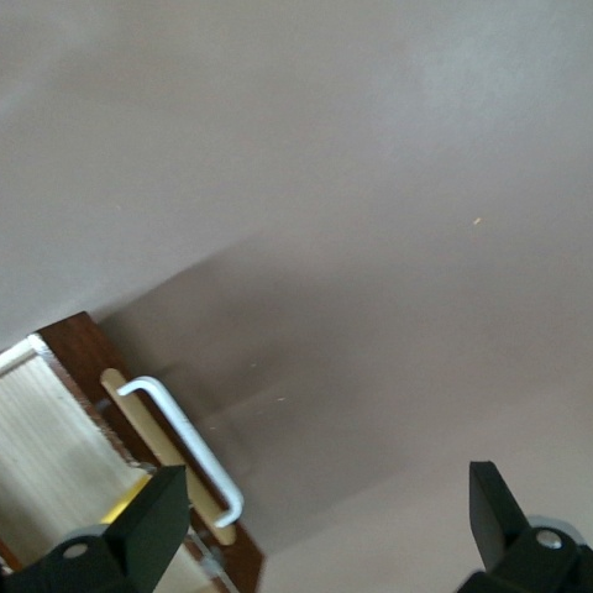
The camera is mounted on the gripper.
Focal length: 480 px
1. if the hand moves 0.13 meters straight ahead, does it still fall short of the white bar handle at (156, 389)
yes
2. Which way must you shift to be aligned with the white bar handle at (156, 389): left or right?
left
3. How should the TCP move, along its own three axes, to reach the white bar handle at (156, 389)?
left 0.175 meters, down 0.055 meters, forward 0.270 meters
